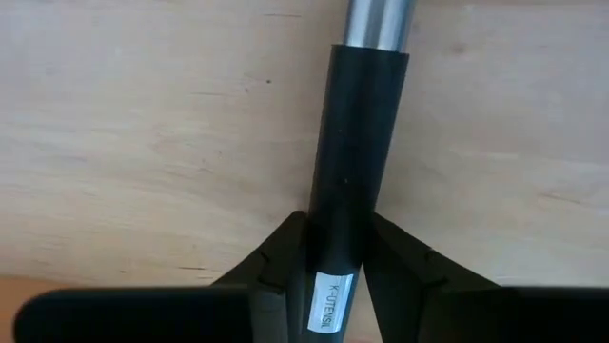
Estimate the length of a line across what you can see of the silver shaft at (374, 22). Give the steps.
True size ≈ 1.4 cm
Edge pixels: (347, 19), (407, 26)
Apparent size = √((407 - 347)² + (26 - 19)²) = 60 px
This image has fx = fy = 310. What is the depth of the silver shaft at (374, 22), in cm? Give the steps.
Depth = focal length × true size / apparent size = 310 × 1.4 / 60 = 7.2 cm
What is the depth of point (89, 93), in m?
0.097
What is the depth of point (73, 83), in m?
0.097
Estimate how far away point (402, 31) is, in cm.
7.3
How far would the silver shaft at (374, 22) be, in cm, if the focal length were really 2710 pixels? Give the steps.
Depth = focal length × true size / apparent size = 2710 × 1.4 / 60 = 63.2 cm
